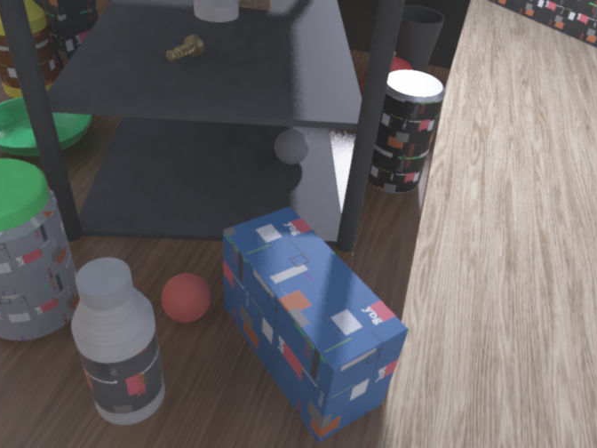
**Which is closer: pixel <346, 404>, pixel <332, 56>? Tell me briefly.**
Closer: pixel <346, 404>

**closer one? the bolt at <188, 48> / pixel <45, 315>
Tell me briefly.**
pixel <45, 315>

**Which of these is closer to the viewer: the jar at <9, 246> or the ball at <186, 297>? Answer in a sentence.**
That would be the jar.

**Find the depth of pixel <306, 438>. (Unit: centimetres) Tell me briefly.**
About 36.9 centimetres from the camera.

**Find the real distance, not the image one, between the jar at <9, 246> and the bolt at <188, 48>. (Unit: centimetres) Tell me briefly.**
About 24.4 centimetres, straight-line.

**distance from camera to the box at <309, 320> (centimetres)? Tell me briefly.**
33.4 centimetres from the camera.

**Tell me the distance from the viewpoint to pixel <226, 155>. (Unit: centimetres) Tell me briefly.**
About 61.5 centimetres.

**Need the farther of pixel <421, 310> and pixel <76, 362> from the camera. Answer in a sentence.**
Pixel <421, 310> is the more distant one.

